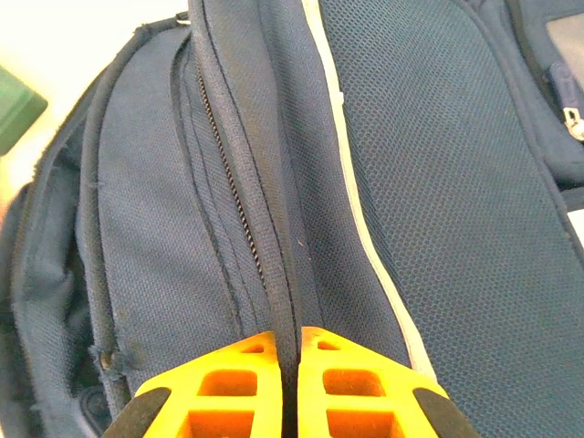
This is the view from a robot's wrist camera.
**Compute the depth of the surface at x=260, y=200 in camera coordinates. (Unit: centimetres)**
8.1

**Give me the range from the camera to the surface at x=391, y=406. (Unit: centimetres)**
5.9

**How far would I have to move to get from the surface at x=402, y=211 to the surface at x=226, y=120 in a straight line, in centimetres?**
7.9

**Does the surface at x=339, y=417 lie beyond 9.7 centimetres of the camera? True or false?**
false

